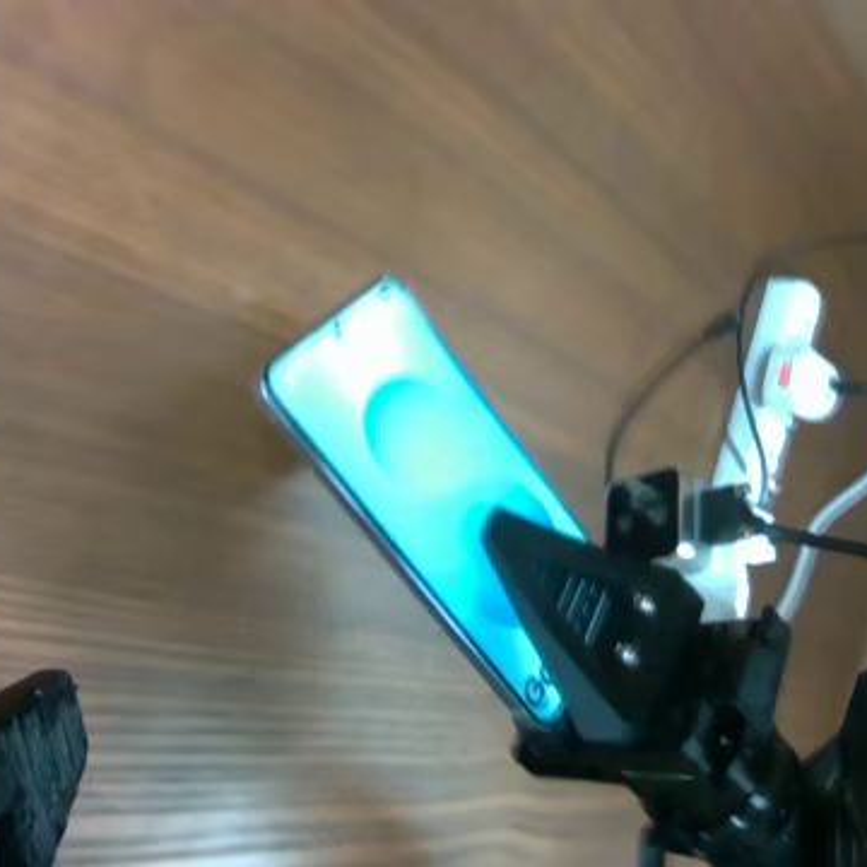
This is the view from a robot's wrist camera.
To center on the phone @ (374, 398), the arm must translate left.
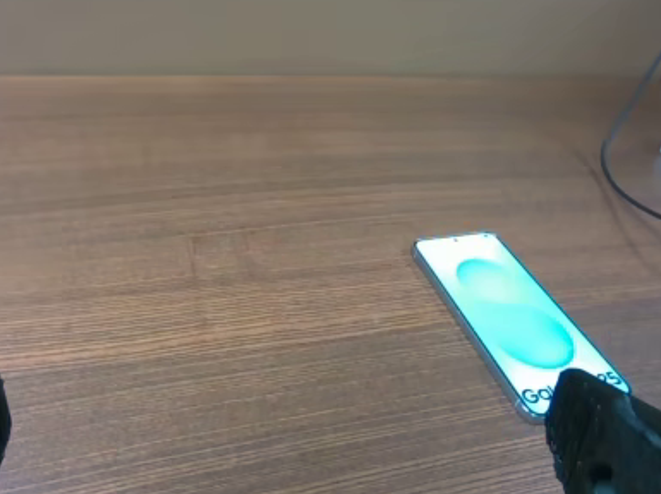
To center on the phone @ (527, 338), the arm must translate right.
